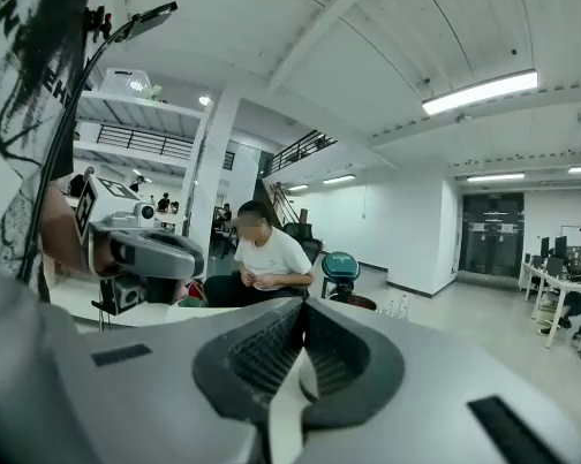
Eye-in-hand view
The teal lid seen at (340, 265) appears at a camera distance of thirty-nine centimetres.
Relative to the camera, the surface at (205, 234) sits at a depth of one hundred seventy-two centimetres.
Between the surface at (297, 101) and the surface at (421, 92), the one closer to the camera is the surface at (421, 92).
